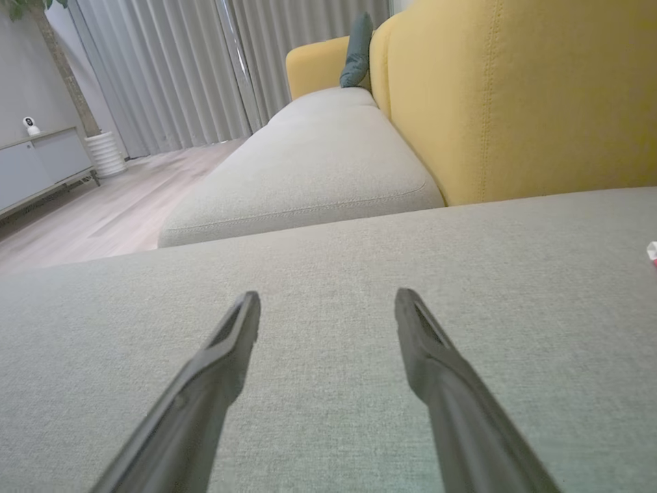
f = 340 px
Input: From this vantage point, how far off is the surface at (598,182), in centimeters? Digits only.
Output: 48.6
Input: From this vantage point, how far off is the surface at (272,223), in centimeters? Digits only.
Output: 60.6
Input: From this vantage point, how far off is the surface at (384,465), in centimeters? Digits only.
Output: 15.2
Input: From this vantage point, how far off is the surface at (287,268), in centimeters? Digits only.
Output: 31.9
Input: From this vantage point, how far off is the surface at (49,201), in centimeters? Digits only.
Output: 266.4
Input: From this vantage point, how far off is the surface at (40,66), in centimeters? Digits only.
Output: 278.1
